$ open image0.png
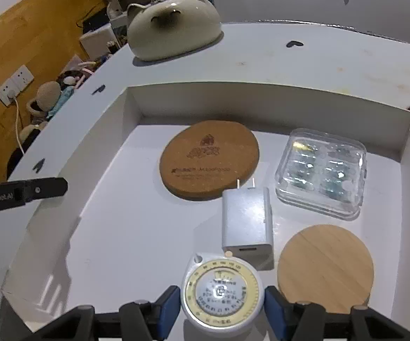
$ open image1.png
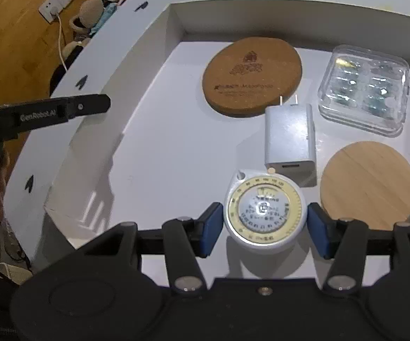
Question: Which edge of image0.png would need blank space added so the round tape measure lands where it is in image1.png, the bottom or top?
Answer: bottom

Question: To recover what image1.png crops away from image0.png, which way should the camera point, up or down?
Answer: up

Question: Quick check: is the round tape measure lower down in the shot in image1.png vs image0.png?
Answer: no

